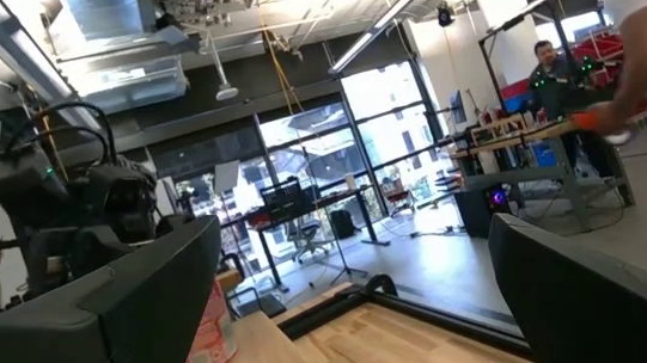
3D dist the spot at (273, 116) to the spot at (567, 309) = 496 cm
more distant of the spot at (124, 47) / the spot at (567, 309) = The spot at (124, 47)
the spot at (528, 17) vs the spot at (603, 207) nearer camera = The spot at (603, 207)
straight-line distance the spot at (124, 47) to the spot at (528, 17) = 416 cm
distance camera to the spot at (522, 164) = 345 cm
